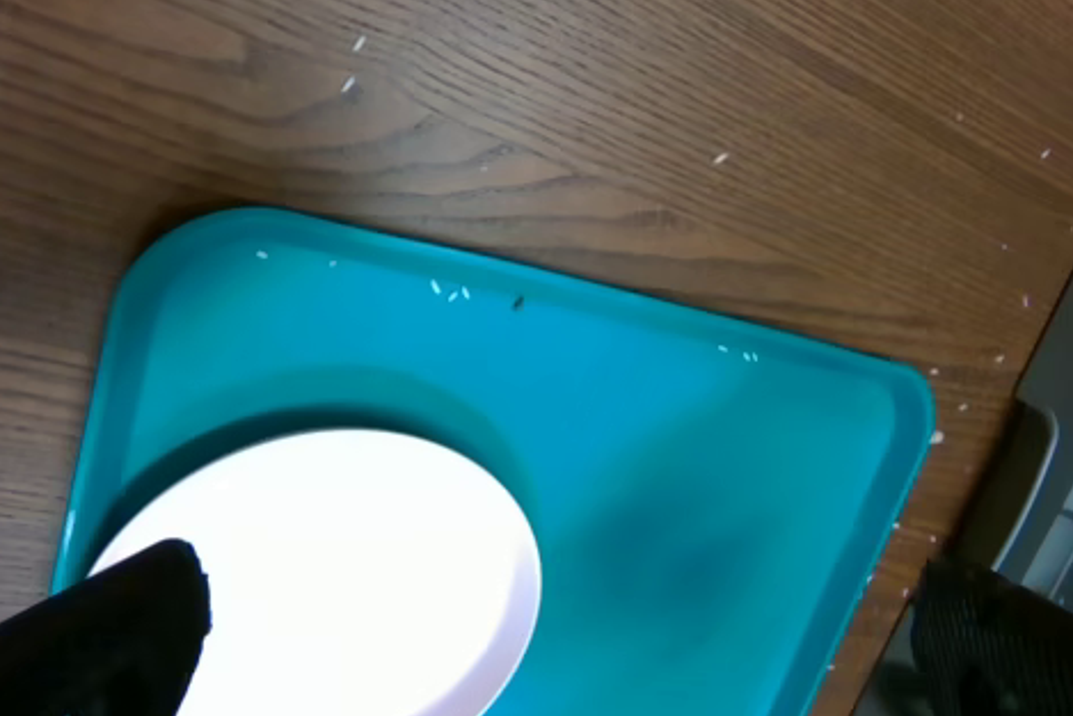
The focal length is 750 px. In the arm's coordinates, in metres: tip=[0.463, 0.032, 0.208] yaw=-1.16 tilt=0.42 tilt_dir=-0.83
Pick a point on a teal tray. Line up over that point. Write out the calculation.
Teal tray: at (701, 442)
Spot straight below the gripper: (345, 247)
Gap right in the picture ~ 0.165 m
Gap up in the picture ~ -0.115 m
Picture right, in the arm's axes = (cos(yaw), sin(yaw)) = (cos(-1.16), sin(-1.16)) = (0.399, -0.917)
Picture up, in the arm's axes = (-sin(yaw), cos(yaw)) = (0.917, 0.399)
Move = gap right * picture right + gap up * picture up = 0.165 * (0.399, -0.917) + (-0.115) * (0.917, 0.399) = (-0.040, -0.197) m
New position = tip + move = (0.463, 0.032) + (-0.040, -0.197) = (0.423, -0.165) m
Length of the move = sqrt((-0.040)**2 + (-0.197)**2) = 0.201 m
Lined up before the move (within 0.02 m)? 0.201 >= 0.02, so no
